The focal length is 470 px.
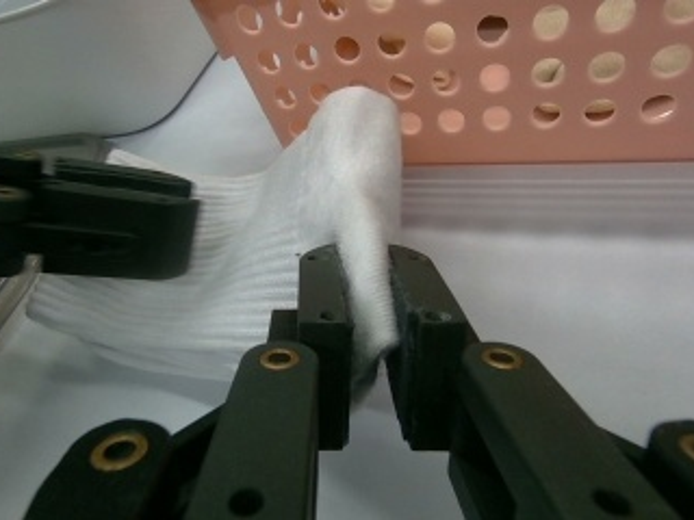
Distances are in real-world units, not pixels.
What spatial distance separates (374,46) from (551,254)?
86 millimetres

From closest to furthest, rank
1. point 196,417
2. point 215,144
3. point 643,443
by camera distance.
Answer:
1. point 643,443
2. point 196,417
3. point 215,144

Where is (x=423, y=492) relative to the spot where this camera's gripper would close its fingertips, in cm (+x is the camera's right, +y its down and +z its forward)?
(1.6, 4.9, 0.3)

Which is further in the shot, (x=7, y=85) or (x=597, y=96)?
(x=7, y=85)

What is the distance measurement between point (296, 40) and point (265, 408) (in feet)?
0.434

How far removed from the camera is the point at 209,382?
0.485 feet

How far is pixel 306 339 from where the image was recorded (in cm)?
7.7

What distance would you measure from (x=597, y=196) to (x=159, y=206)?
136 millimetres

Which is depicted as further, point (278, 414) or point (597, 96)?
point (597, 96)

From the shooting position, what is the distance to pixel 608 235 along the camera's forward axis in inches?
5.82

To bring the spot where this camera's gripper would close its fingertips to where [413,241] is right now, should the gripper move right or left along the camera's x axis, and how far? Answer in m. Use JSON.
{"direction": "right", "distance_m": 0.020}

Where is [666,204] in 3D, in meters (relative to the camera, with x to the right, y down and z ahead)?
(0.098, -0.017, 0.149)

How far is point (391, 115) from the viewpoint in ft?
0.431

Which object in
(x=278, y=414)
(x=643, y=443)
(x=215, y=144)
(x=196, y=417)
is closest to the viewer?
(x=278, y=414)

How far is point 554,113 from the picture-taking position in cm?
15.9

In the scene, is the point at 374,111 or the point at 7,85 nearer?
the point at 374,111

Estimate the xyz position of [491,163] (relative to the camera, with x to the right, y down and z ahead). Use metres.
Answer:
(0.053, -0.036, 0.178)

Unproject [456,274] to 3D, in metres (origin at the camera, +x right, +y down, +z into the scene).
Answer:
(0.035, 0.005, 0.154)

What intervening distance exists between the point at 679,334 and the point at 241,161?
182 millimetres

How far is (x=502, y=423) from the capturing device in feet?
0.195

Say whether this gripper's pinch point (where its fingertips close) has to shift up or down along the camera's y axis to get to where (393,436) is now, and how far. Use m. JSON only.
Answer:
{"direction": "down", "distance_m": 0.039}

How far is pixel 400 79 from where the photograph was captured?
16.2cm

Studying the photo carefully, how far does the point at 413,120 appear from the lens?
0.171 m

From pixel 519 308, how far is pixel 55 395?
0.162m

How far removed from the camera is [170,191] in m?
0.138

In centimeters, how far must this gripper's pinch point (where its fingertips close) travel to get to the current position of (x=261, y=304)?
3.3

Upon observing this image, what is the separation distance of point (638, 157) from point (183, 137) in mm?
212
